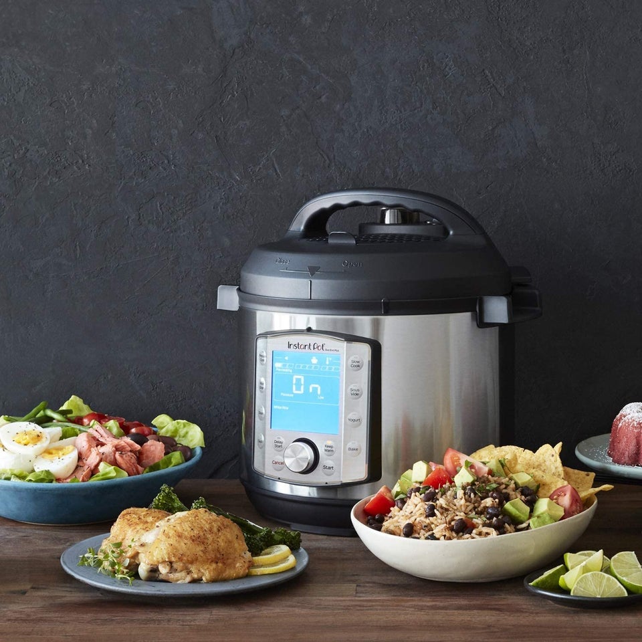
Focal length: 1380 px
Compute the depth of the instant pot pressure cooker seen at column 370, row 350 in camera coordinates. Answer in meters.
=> 1.294 m
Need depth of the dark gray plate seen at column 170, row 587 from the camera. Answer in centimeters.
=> 116.4 cm
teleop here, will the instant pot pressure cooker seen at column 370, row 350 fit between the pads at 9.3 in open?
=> no
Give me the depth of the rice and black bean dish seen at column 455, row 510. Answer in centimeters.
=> 119.7 cm
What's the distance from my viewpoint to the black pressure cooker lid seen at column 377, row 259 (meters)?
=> 1.283 m
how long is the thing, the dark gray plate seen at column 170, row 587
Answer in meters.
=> 0.199 m
